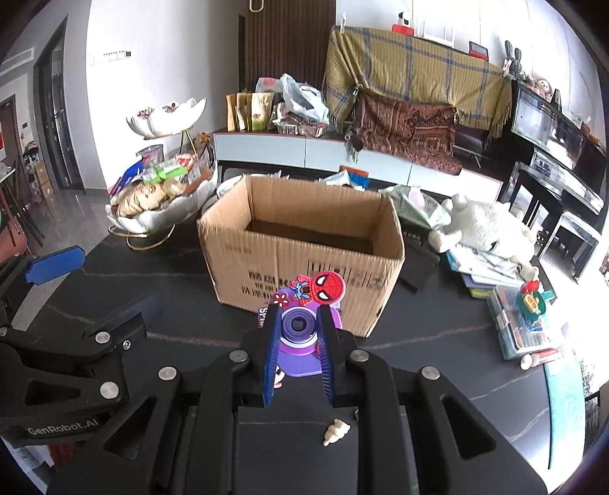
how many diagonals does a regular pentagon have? five diagonals
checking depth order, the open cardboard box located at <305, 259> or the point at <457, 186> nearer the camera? The open cardboard box located at <305, 259>
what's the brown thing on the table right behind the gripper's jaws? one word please box
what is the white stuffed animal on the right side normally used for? it's a soft toy for playing with or cuddling.
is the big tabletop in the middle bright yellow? no, it's black
